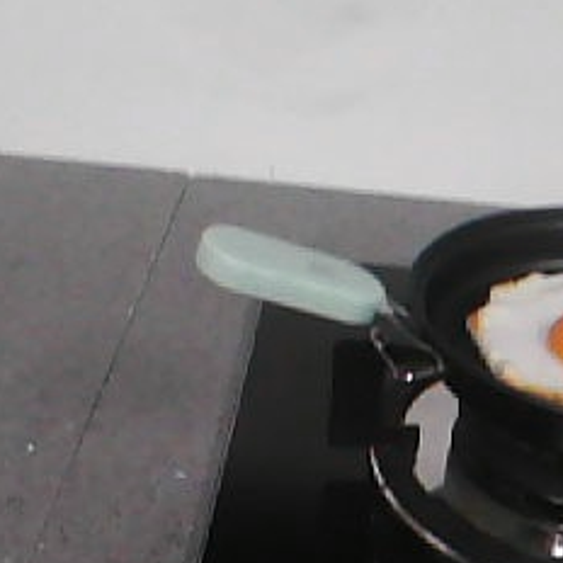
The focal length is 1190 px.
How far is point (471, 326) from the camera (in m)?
0.450
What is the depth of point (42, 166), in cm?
69.8
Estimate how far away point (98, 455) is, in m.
0.479
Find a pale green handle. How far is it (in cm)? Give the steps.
Location: (258, 265)
Edge pixels: (197, 248), (387, 301)
Span in pixels = √((387 - 197)² + (301 - 248)²) = 197 px
Physical span ≈ 6.5 cm
Depth = focal length × physical span / span in pixels = 1190 × 6.5 / 197 = 39.3 cm
